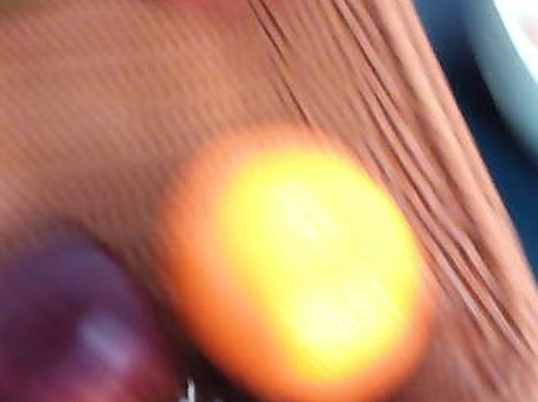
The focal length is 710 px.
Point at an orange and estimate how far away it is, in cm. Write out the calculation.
Pixel: (290, 256)
Edges: (210, 357), (381, 187)
Apparent size = √((381 − 210)² + (357 − 187)²) = 241 px
Physical size ≈ 7.3 cm
Distance = focal length × physical size / apparent size = 710 × 7.3 / 241 = 21.5 cm
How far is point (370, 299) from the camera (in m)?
0.197
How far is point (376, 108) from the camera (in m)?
0.250
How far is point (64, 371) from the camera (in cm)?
18.2
